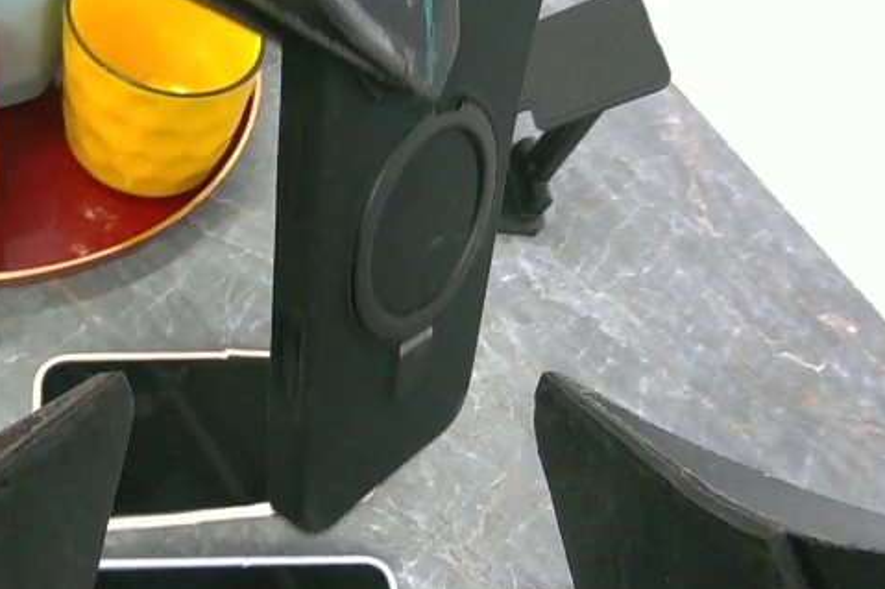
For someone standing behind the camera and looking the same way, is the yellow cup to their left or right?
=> left
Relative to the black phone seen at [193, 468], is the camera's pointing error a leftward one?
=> no
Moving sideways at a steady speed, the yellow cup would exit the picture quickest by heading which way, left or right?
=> left
